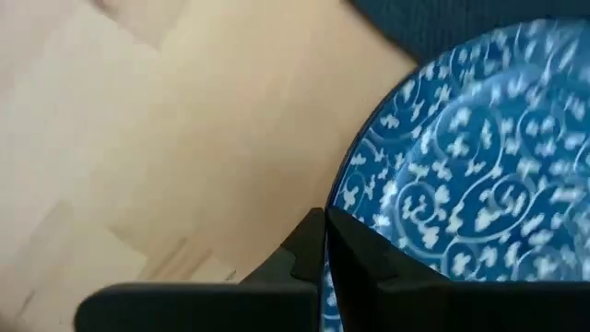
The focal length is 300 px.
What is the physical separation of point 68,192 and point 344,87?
0.414ft

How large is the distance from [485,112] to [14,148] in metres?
0.194

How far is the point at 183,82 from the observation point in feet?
0.422

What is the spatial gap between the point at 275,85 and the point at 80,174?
0.091 metres

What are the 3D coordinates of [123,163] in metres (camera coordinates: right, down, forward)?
(-0.074, -0.002, 0.126)

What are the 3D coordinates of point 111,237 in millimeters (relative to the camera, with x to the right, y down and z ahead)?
(-78, 29, 124)

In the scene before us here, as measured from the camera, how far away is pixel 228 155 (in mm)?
129

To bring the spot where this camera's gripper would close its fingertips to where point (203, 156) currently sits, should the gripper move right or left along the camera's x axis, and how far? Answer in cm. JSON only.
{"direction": "left", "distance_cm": 5.1}

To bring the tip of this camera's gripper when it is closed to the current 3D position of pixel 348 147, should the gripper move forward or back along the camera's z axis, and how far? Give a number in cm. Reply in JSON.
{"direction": "forward", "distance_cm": 2.4}

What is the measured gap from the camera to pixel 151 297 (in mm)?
34

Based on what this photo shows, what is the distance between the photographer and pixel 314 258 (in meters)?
0.066

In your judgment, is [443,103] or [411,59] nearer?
[443,103]

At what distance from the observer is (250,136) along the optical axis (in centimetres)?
13.0

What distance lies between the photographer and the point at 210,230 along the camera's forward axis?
0.420ft

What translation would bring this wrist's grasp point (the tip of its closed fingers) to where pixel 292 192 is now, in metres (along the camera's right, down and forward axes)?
(-0.012, -0.009, 0.022)

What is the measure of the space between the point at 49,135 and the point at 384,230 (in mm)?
143

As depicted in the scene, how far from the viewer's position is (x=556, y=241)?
12.8 centimetres

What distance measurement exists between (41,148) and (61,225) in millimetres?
33

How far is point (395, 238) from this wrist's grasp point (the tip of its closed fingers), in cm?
2.9

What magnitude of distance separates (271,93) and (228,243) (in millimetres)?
68

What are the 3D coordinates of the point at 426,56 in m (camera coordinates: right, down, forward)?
(0.059, -0.051, 0.136)

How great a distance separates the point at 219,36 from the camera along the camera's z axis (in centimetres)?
13.0

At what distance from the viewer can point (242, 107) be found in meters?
0.130
